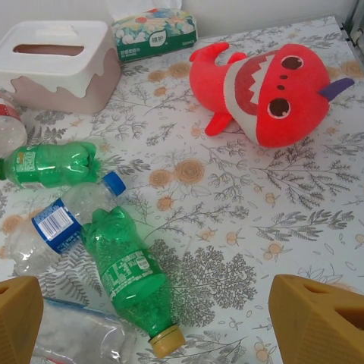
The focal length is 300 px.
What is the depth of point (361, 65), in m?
0.435
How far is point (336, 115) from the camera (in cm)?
40.0
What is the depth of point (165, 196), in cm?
39.0
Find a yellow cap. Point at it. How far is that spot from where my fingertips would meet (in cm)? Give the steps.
Where the fingertips would meet: at (156, 290), depth ≈ 9.4 cm
Yellow cap: at (167, 342), depth ≈ 26.7 cm
Ahead = object depth − fingertip depth = 26.7 − 9.4 = 17.3 cm
Right of the fingertips ≈ 1.2 cm
Down from the fingertips ≈ 11.0 cm
Total distance = √(ahead² + right² + down²) = √(17.3² + 1.2² + 11.0²) = 20.5 cm
